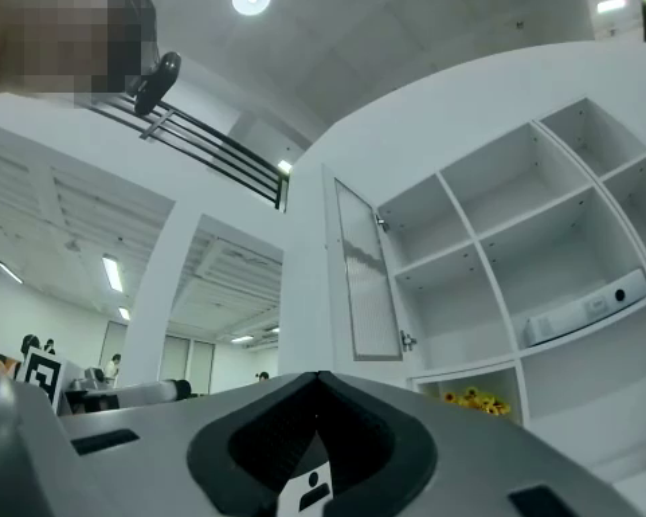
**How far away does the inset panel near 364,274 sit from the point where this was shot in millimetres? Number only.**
529

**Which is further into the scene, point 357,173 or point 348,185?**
point 357,173

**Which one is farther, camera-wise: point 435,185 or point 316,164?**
point 316,164

